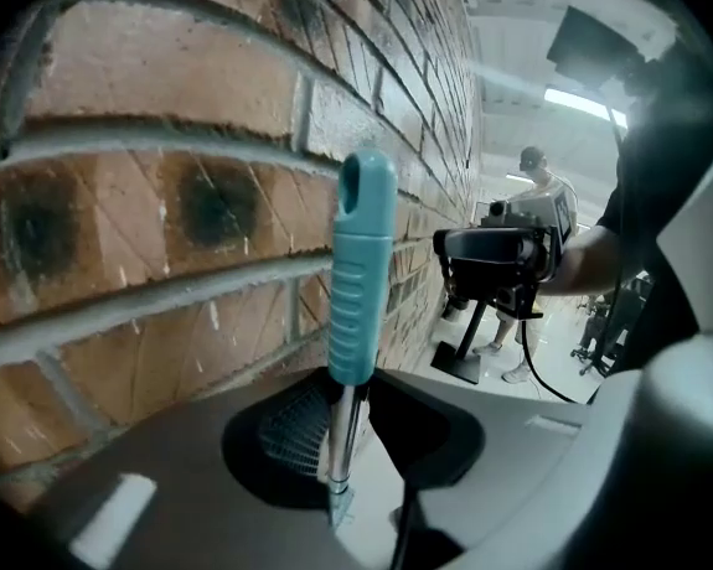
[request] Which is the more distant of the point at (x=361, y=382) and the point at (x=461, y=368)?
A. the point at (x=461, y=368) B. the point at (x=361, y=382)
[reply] A
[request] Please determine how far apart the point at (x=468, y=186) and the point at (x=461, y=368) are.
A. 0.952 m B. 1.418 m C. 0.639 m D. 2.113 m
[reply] B
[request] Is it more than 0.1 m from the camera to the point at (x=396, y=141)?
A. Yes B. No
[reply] A
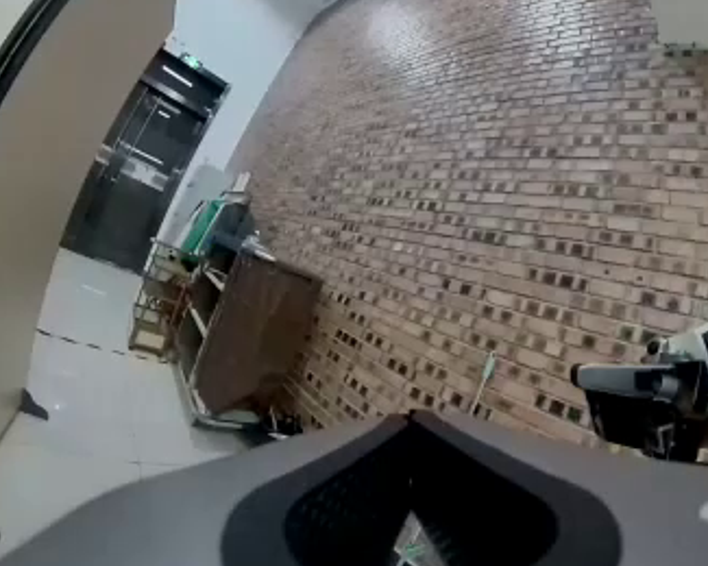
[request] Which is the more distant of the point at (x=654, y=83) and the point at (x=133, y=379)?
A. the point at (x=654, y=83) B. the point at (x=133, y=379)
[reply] B
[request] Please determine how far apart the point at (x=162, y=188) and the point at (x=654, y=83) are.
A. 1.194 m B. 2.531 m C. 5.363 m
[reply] C
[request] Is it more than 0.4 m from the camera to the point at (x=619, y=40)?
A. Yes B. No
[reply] A
